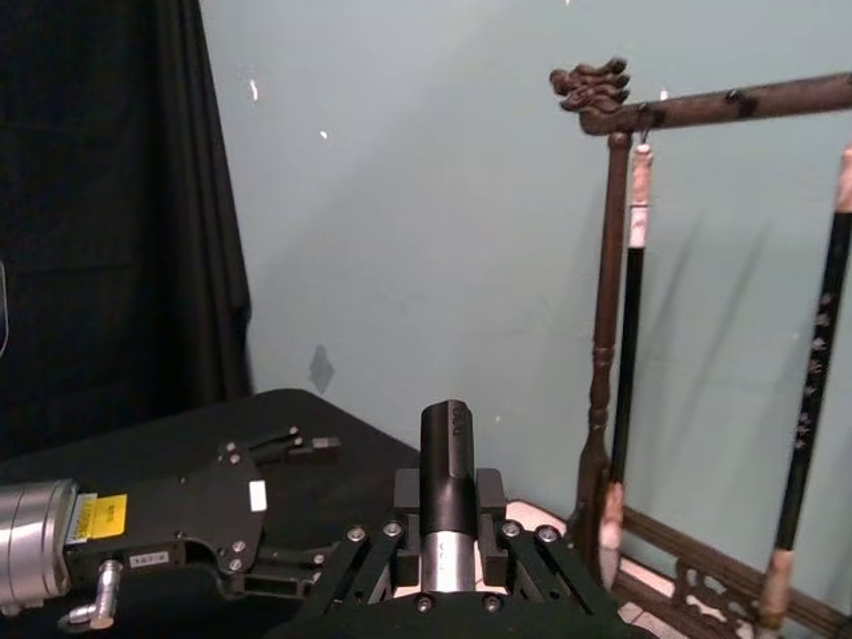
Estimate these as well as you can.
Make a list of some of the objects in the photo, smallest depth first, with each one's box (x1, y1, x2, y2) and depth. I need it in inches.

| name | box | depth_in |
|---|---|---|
| black calligraphy brush | [757, 144, 852, 639] | 9.6 |
| black calligraphy brush | [599, 140, 654, 590] | 11.9 |
| black curtain | [0, 0, 250, 457] | 32.7 |

